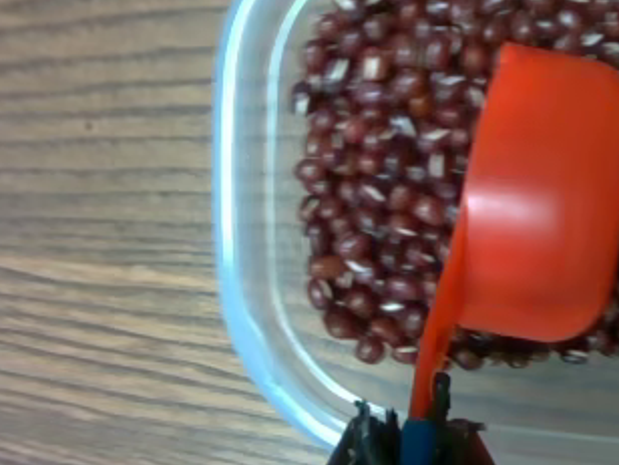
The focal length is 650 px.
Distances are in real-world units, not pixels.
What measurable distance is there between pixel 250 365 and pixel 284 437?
27 mm

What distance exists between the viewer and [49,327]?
0.795 ft

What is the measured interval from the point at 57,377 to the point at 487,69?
18.4 centimetres

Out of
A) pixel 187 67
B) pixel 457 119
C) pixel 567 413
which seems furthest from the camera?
pixel 187 67

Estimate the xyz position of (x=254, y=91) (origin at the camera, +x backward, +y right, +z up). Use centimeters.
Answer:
(-20.2, -1.6, 4.3)

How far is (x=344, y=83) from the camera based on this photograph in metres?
0.145

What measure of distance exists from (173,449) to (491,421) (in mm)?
108

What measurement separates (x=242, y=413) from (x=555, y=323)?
0.129m

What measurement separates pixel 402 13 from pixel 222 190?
8.8 cm

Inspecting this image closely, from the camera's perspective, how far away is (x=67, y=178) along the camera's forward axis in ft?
0.761

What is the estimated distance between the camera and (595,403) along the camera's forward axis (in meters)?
0.184

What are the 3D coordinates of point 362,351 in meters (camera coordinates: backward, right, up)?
(-0.152, 0.013, -0.027)

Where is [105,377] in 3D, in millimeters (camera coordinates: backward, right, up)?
(-238, -67, -49)

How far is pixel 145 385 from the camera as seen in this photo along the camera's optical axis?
23.3cm

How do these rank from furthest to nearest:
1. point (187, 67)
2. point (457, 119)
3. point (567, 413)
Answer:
point (187, 67) → point (567, 413) → point (457, 119)

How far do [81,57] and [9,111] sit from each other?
0.033 m

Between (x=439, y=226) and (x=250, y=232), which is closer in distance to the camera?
(x=439, y=226)

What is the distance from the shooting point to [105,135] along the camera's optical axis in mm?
225

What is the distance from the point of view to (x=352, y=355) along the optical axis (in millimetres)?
207

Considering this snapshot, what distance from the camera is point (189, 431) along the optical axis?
0.230 m

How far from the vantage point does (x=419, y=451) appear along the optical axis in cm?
7.9

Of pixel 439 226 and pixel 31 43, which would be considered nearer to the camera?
pixel 439 226

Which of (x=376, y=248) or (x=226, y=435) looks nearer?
(x=376, y=248)
